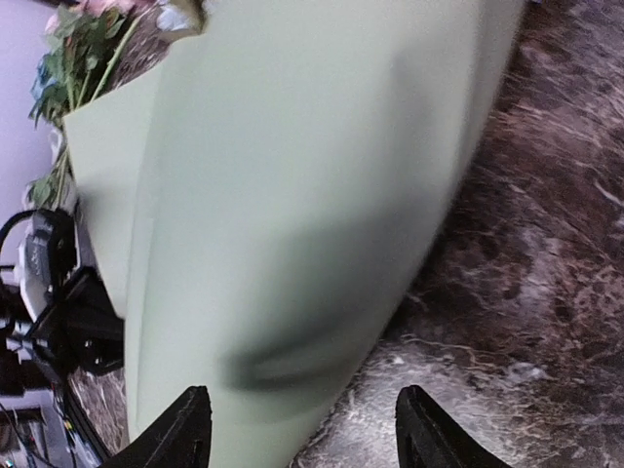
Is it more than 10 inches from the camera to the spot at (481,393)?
No
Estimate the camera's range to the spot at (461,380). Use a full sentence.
Along the camera's viewing axis, the spot at (461,380) is 4.7 inches out.
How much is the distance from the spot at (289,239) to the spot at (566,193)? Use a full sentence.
The actual distance between the spot at (289,239) and the spot at (566,193) is close to 4.3 inches.
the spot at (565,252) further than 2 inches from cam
Yes
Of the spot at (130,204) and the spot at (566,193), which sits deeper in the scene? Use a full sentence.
Of the spot at (130,204) and the spot at (566,193), the one with the larger depth is the spot at (130,204).
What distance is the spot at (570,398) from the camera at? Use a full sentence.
The spot at (570,398) lies at roughly 3.6 inches from the camera.
